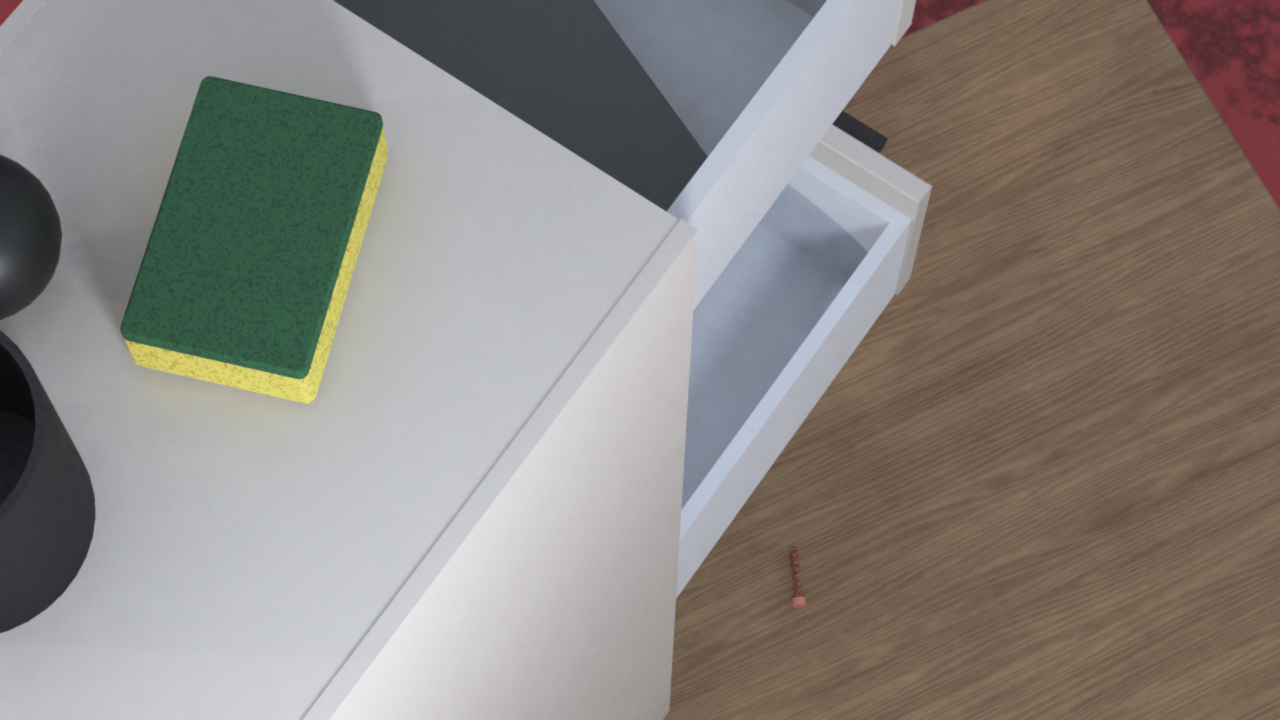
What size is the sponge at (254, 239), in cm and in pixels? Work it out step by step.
Actual size ≈ 10.0 cm
Endpoints: (212, 381), (297, 95)
Apparent size = √((297 − 212)² + (381 − 95)²) = 298 px
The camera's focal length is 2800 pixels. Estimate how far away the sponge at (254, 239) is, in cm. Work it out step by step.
Depth = focal length × actual size ÷ apparent size = 2800 × 10.0 ÷ 298 = 94.0 cm
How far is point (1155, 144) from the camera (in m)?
1.685
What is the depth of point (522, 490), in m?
0.939
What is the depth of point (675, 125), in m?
1.058
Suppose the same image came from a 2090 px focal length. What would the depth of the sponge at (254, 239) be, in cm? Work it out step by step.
Depth = focal length × actual size ÷ apparent size = 2090 × 10.0 ÷ 298 = 70.1 cm
